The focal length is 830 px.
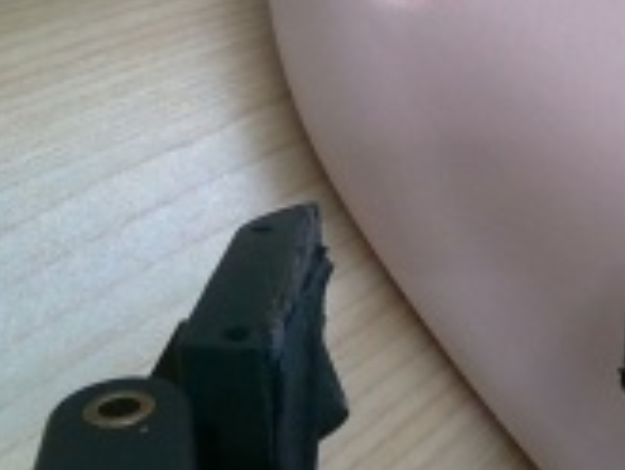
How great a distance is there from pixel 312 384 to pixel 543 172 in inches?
2.46

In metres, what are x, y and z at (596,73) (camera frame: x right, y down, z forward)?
(0.046, -0.026, 0.131)

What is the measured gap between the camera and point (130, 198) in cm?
15.6

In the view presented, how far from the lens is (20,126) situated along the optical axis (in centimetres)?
15.4

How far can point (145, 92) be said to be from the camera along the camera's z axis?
165mm

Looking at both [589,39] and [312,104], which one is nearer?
[589,39]

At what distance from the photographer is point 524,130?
0.135 meters

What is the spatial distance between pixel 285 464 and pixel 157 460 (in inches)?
0.67

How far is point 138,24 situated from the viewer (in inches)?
6.66

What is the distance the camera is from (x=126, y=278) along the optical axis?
151 mm

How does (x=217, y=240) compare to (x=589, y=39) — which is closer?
(x=589, y=39)

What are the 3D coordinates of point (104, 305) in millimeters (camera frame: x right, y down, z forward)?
(-36, 12, 148)

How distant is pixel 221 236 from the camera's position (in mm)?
159

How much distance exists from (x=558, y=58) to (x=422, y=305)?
54 mm

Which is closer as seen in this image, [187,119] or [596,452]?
[596,452]

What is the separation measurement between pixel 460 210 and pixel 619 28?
0.133ft

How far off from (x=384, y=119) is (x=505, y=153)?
0.080 feet

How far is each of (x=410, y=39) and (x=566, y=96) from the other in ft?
0.097

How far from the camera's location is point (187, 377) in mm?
76

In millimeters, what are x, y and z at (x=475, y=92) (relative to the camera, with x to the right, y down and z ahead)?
(28, -24, 139)

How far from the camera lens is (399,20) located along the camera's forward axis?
14.6 centimetres
